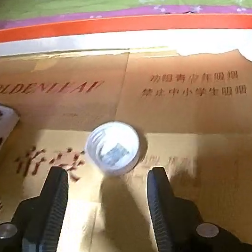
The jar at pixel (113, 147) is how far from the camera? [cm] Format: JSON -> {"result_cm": 16.4}
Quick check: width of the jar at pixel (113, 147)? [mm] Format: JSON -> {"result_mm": 32}
